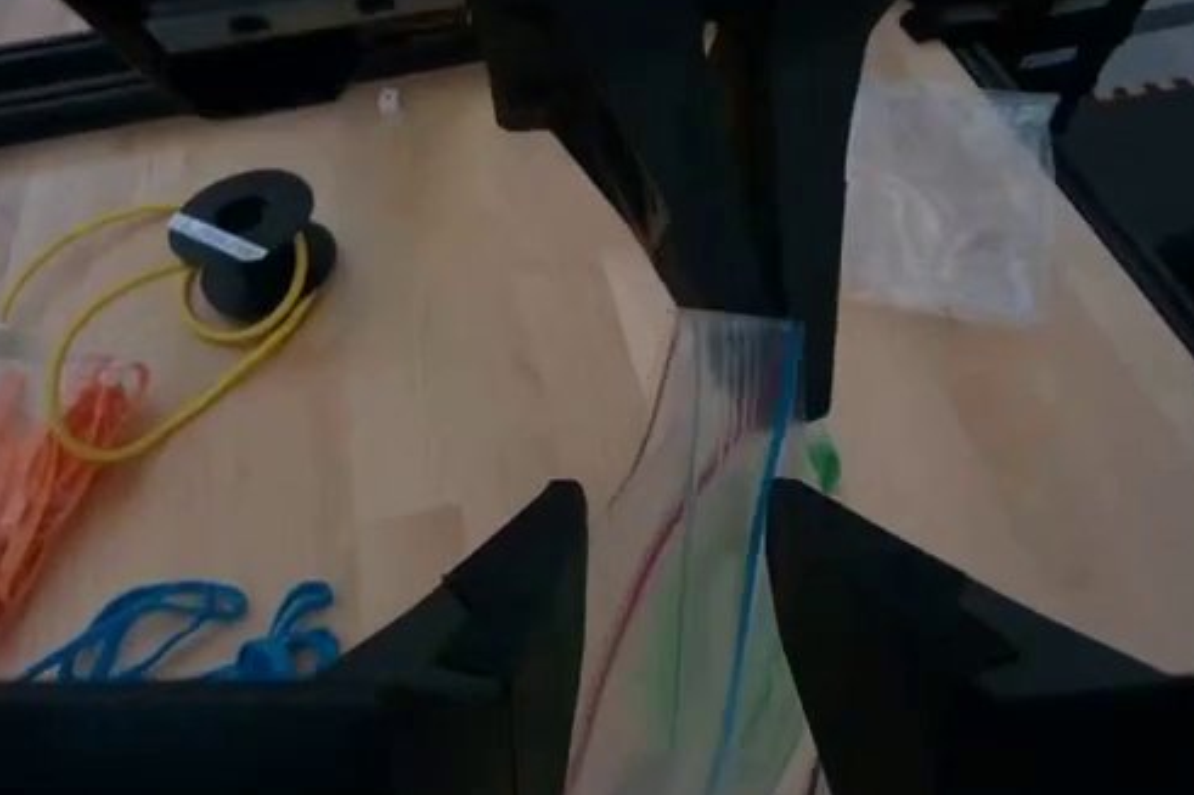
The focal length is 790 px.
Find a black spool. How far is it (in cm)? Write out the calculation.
Pixel: (237, 222)
Endpoints: (221, 180), (283, 298)
Size in the image = sqrt((283 - 221)^2 + (298 - 180)^2) = 133 px
True size ≈ 6.7 cm
Distance = focal length * true size / size in the image = 790 * 6.7 / 133 = 39.8 cm
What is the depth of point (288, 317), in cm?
37.5
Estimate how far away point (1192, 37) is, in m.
1.67
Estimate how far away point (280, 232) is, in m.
0.36
